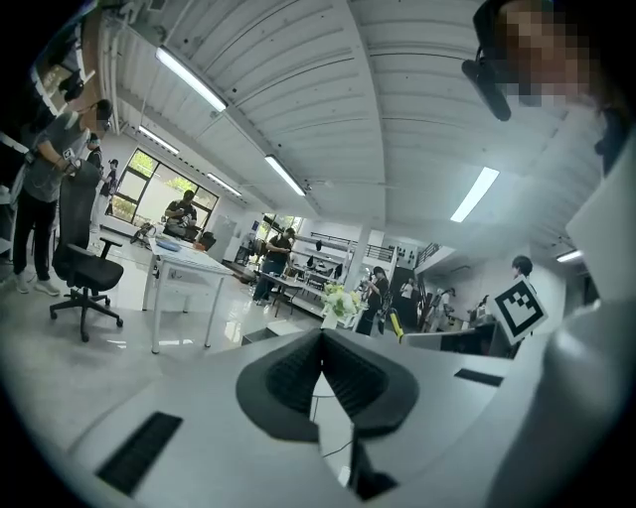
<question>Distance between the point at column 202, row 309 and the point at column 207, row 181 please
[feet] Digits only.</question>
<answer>15.1</answer>
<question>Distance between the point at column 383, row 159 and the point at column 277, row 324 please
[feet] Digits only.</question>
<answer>7.1</answer>
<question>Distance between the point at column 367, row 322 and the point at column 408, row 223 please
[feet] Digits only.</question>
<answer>8.6</answer>
